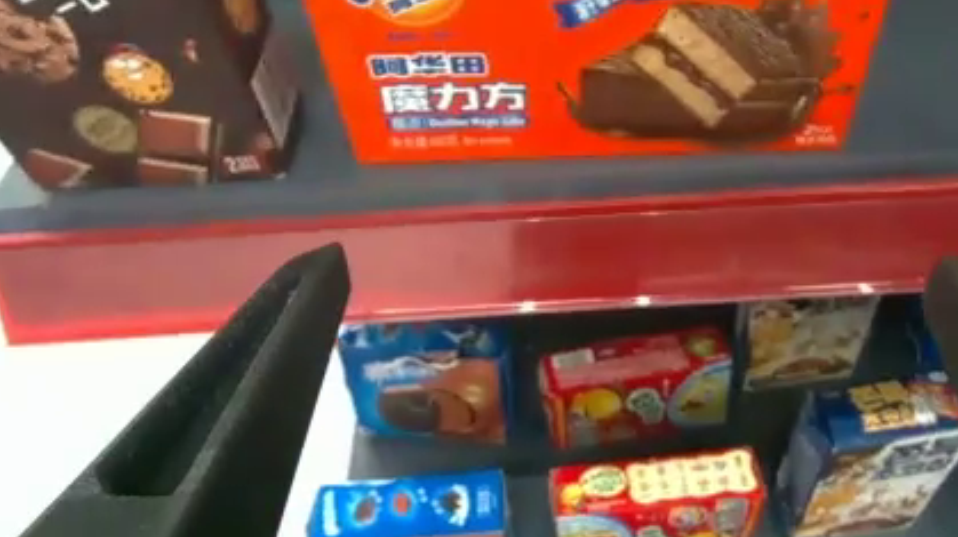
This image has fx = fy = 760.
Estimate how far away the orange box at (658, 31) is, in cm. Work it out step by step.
Actual span ≈ 15.6 cm
Endpoints: (316, 31), (876, 31)
Span in pixels = 876 − 316 = 560 px
Depth = focal length × actual span / span in pixels = 760 × 15.6 / 560 = 21.2 cm
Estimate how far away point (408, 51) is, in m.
0.21
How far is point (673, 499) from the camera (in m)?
0.50
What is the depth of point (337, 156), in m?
0.24
